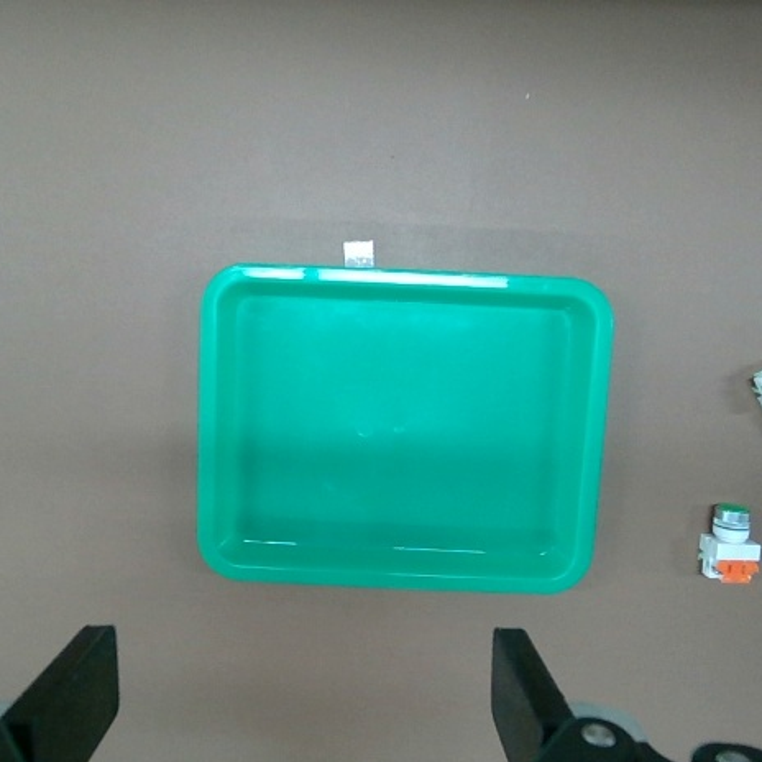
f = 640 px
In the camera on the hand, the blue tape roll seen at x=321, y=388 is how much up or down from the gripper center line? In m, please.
not visible
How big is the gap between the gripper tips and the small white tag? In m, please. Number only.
0.412
